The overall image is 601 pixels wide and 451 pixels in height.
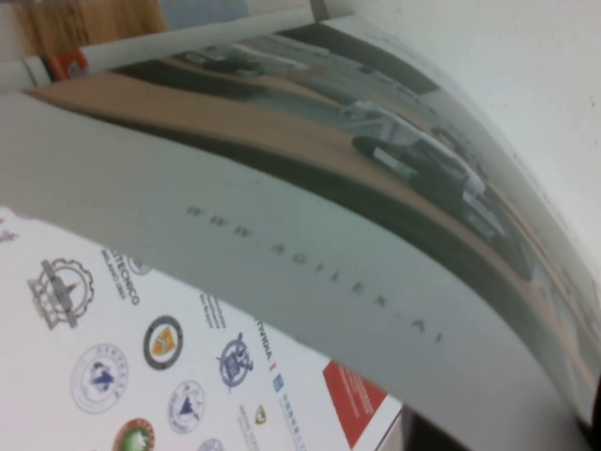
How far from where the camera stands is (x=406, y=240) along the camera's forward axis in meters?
0.13

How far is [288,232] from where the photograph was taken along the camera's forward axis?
0.12 metres

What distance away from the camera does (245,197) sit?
0.401 feet

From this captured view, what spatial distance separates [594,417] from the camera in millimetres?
122

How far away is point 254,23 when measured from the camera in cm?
27.9

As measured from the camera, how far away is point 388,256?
12.2 centimetres

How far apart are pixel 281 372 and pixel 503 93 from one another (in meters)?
0.21

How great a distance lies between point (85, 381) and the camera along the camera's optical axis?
0.566 feet

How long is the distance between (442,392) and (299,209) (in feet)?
0.16

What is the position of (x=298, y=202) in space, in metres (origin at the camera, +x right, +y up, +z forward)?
(0.000, 0.008, 0.127)

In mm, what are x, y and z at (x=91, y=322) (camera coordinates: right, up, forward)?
(-63, -26, 175)

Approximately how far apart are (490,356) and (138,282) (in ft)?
0.39

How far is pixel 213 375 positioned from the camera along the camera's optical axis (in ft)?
0.71

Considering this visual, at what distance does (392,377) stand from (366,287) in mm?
20

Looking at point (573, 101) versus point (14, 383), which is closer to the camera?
point (14, 383)

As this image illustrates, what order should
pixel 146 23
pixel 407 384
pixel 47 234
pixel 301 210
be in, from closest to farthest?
pixel 407 384, pixel 301 210, pixel 47 234, pixel 146 23

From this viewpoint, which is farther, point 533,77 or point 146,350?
point 533,77
